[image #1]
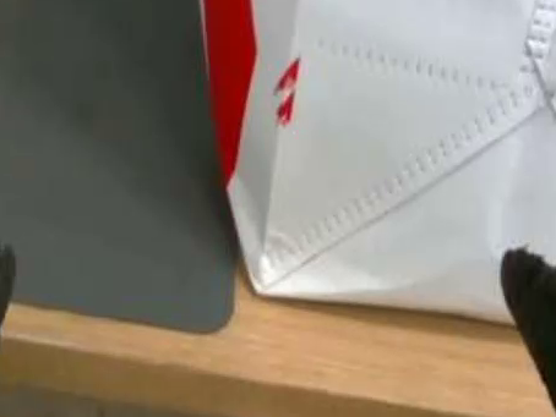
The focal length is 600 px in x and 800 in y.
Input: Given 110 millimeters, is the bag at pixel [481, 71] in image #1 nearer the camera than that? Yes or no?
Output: no
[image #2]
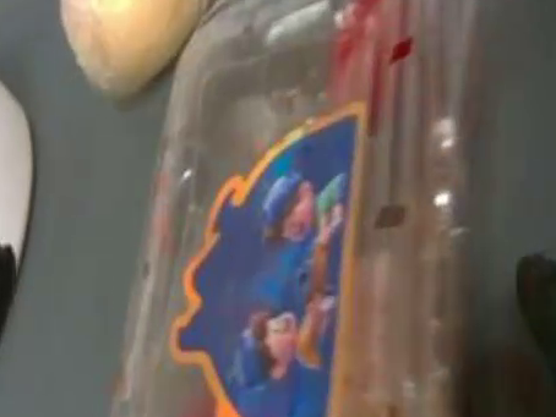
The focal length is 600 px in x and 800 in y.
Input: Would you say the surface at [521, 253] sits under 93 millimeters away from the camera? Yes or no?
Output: no
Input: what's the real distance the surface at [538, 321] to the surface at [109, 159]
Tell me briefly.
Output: Around 208 millimeters.
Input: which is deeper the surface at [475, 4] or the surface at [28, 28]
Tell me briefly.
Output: It's the surface at [28, 28].
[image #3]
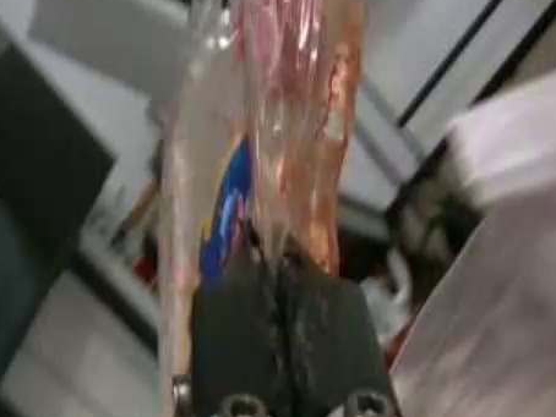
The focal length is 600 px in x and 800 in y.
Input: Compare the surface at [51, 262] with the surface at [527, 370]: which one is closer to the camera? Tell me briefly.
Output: Looks like the surface at [527, 370].
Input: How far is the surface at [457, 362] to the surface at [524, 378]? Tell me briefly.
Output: It's about 41 millimeters.
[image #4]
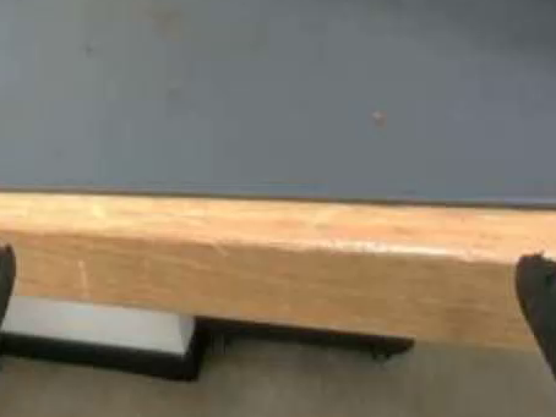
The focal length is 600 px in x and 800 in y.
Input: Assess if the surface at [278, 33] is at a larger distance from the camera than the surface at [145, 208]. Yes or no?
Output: yes
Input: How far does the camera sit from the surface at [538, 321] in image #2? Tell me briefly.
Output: Looks like 120 millimeters.
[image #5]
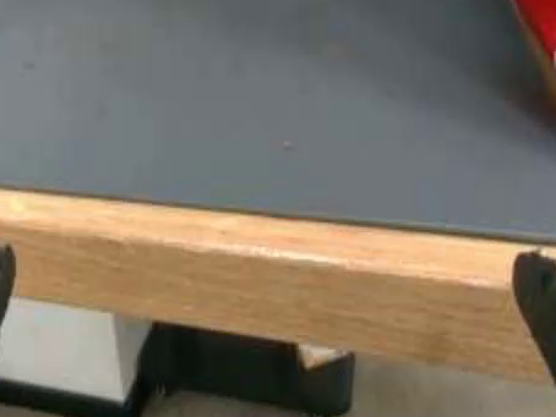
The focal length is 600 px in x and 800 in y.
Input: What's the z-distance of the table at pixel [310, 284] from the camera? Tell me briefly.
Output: It's roughly 180 millimeters from the lens.
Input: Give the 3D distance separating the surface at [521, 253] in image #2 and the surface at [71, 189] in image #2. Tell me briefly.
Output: Around 217 millimeters.
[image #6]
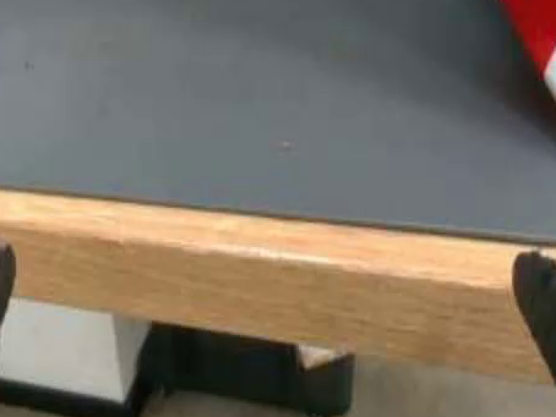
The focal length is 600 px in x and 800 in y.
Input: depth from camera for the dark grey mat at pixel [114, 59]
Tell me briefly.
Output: 297 millimeters from the camera.
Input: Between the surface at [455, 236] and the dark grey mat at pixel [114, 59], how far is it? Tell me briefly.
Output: Close to 189 millimeters.
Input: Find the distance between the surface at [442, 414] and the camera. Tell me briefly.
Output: It's roughly 1222 millimeters from the lens.
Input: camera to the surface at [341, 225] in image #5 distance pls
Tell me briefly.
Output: Depth: 187 millimeters.
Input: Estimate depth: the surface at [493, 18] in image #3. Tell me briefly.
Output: 2830 millimeters or so.
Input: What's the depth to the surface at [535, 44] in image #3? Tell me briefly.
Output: Roughly 2862 millimeters from the viewpoint.
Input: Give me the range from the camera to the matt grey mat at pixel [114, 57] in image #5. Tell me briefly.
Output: About 297 millimeters.
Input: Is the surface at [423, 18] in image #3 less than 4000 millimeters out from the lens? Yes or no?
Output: yes
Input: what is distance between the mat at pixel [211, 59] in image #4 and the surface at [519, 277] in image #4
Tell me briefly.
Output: About 164 millimeters apart.
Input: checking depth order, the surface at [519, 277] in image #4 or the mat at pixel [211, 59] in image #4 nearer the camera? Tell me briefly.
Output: The surface at [519, 277] in image #4 is closest.
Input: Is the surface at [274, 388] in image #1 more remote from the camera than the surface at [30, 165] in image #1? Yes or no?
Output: no
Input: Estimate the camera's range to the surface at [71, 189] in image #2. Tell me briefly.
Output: I'd estimate 292 millimeters.
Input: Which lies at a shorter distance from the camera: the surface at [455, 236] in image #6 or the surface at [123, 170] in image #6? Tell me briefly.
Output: The surface at [455, 236] in image #6, I think.
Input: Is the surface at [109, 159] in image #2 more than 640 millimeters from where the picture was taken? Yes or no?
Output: no
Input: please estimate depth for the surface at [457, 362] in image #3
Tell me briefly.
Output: The surface at [457, 362] in image #3 sits about 311 millimeters away.
